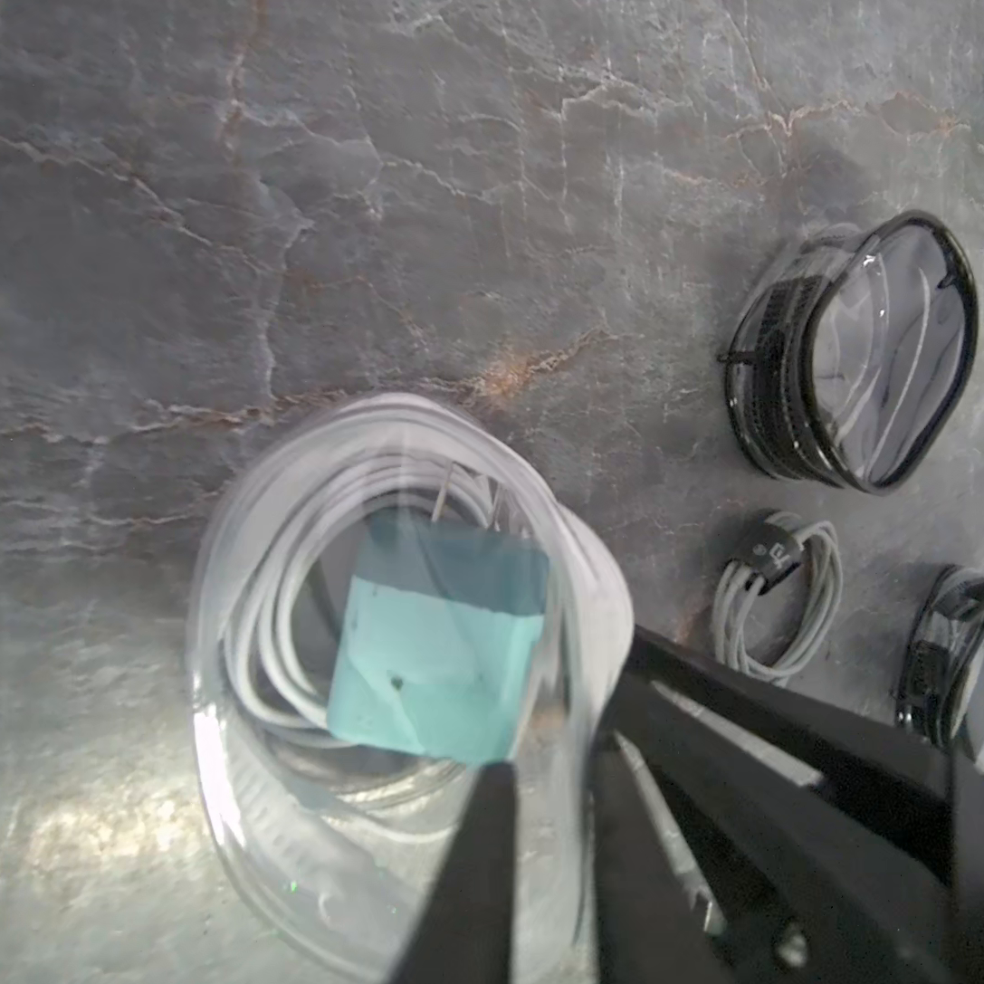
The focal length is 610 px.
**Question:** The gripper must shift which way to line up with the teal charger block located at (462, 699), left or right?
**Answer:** left

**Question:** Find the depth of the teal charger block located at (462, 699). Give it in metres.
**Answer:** 0.118

